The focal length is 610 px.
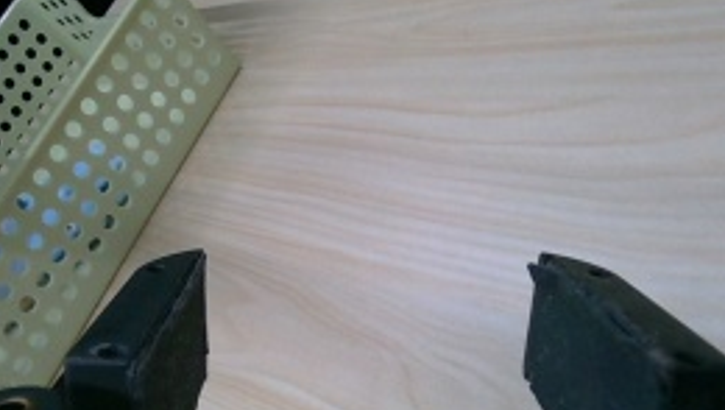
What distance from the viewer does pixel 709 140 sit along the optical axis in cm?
21.0

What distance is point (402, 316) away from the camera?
9.09 inches

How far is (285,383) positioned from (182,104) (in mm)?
194

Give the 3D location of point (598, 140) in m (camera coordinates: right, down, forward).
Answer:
(0.085, -0.023, 0.230)

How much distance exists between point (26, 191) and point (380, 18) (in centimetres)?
20.7

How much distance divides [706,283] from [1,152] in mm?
471

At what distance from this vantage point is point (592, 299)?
0.269 feet

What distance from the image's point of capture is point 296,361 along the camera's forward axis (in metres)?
0.24

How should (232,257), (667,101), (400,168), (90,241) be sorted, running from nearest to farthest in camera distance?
(667,101) → (400,168) → (232,257) → (90,241)

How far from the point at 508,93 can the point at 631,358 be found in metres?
0.20

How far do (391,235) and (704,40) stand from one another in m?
0.13

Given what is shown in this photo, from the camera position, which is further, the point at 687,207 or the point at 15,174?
the point at 15,174

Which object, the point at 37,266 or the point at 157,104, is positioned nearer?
the point at 37,266

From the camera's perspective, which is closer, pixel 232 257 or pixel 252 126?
pixel 232 257

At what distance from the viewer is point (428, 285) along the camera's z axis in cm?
23.3

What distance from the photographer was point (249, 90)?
372 millimetres

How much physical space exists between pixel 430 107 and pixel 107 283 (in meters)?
0.20

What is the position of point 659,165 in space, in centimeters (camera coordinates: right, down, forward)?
(9.9, -1.3, 21.3)

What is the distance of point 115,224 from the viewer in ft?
1.10

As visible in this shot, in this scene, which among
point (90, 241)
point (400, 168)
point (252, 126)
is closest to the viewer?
point (400, 168)

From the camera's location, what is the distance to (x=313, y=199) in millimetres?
290

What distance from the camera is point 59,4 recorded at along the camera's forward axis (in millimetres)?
442

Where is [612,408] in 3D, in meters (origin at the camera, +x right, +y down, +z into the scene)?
(0.031, 0.026, 0.077)
